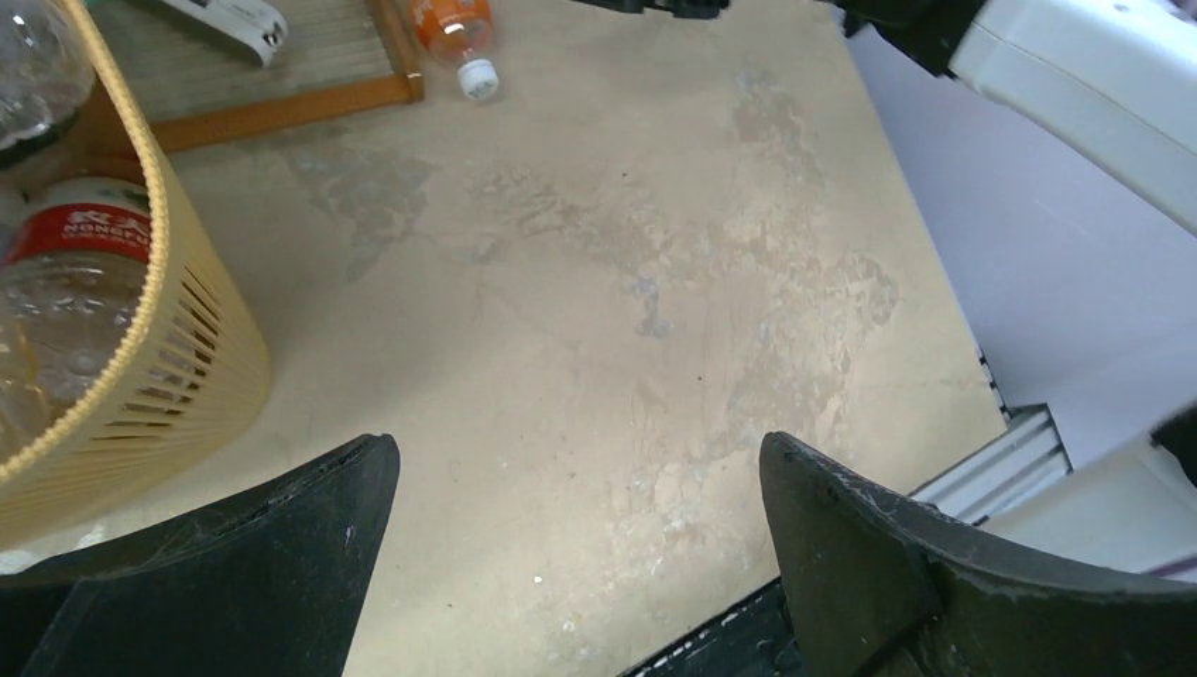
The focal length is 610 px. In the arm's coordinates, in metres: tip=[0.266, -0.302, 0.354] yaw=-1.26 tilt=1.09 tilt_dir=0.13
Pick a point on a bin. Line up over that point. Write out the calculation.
Bin: pixel (172, 401)
Spot straight below the gripper: (445, 467)
Offset right in the image ≈ -0.116 m
Offset up in the image ≈ 0.017 m
Image right, in the arm's axes = (cos(yaw), sin(yaw)) = (cos(-1.26), sin(-1.26)) = (0.306, -0.952)
Image up, in the arm's axes = (-sin(yaw), cos(yaw)) = (0.952, 0.306)
Move = offset right * image right + offset up * image up = -0.116 * (0.306, -0.952) + 0.017 * (0.952, 0.306) = (-0.019, 0.116) m
New position = tip + move = (0.266, -0.302) + (-0.019, 0.116) = (0.247, -0.186) m
Length of the move = sqrt((-0.019)^2 + 0.116^2) = 0.118 m
Already lined up (within 0.02 m)? 0.118 >= 0.02, so no
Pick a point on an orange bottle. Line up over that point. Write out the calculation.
Orange bottle: pixel (455, 28)
Spot straight below the gripper: (445, 467)
Offset right in the image ≈ -0.019 m
Offset up in the image ≈ 0.330 m
Image right, in the arm's axes = (cos(yaw), sin(yaw)) = (cos(-1.26), sin(-1.26)) = (0.306, -0.952)
Image up, in the arm's axes = (-sin(yaw), cos(yaw)) = (0.952, 0.306)
Move = offset right * image right + offset up * image up = -0.019 * (0.306, -0.952) + 0.330 * (0.952, 0.306) = (0.308, 0.119) m
New position = tip + move = (0.266, -0.302) + (0.308, 0.119) = (0.574, -0.183) m
Length of the move = sqrt(0.308^2 + 0.119^2) = 0.330 m
Already lined up (within 0.02 m)? 0.330 >= 0.02, so no
